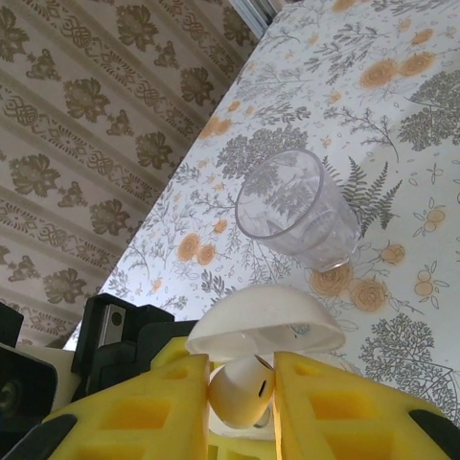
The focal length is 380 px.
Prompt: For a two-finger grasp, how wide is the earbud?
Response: 1.6 centimetres

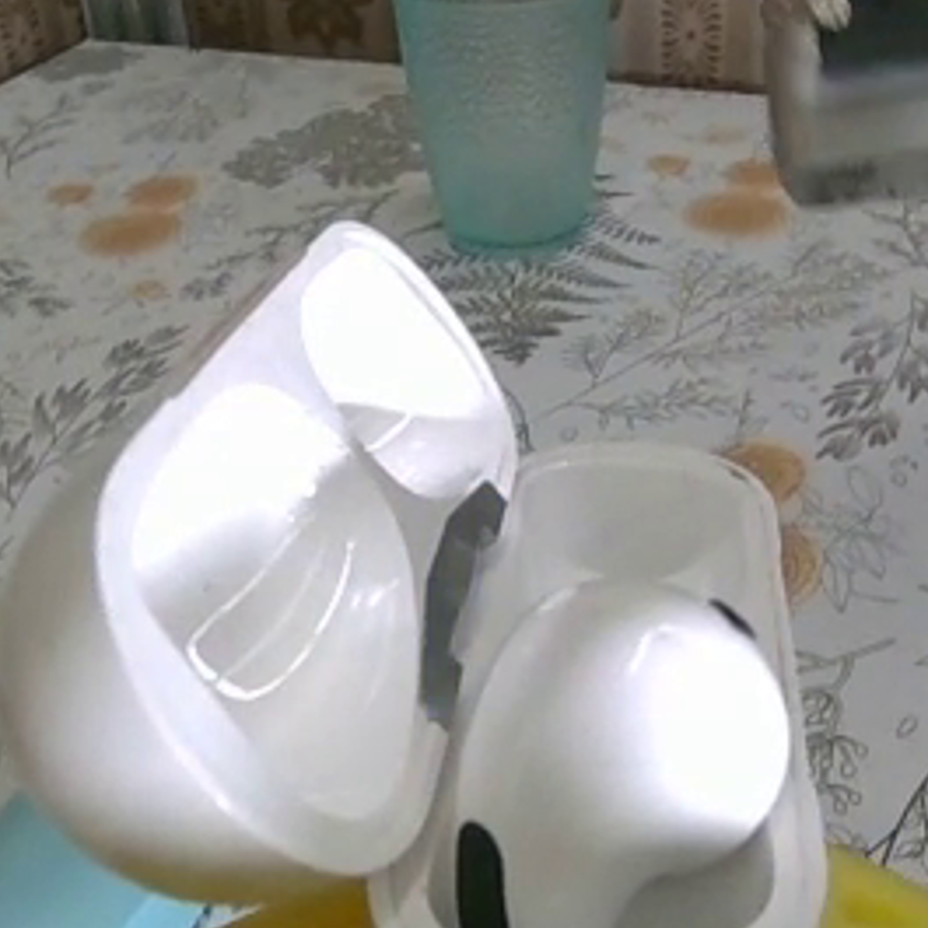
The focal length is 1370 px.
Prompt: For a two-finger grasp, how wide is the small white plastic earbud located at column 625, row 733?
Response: 1.6 centimetres

